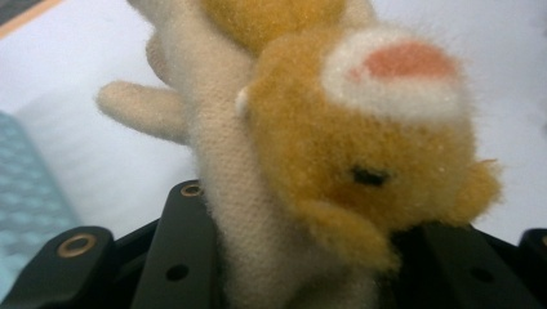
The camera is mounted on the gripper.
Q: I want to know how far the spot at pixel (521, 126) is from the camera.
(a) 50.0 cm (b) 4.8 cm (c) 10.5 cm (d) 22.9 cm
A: (d)
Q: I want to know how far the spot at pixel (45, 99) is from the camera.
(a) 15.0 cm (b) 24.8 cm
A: (b)
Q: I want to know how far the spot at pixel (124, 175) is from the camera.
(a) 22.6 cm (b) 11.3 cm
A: (a)
